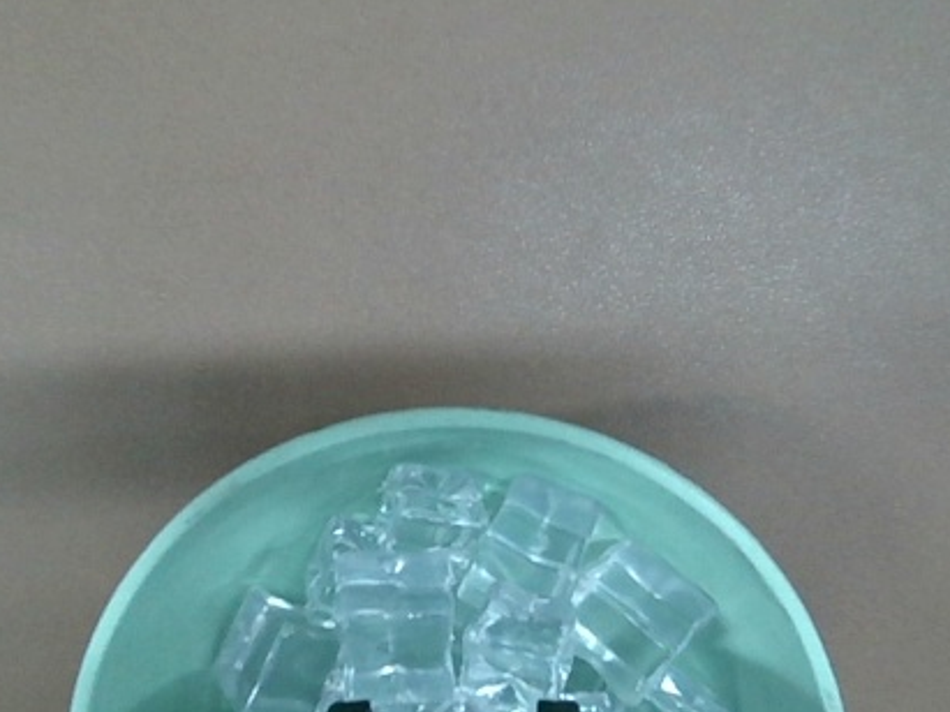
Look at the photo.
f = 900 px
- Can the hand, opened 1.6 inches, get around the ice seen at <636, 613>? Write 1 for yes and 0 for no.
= 1
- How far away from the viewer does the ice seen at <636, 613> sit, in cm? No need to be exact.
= 18
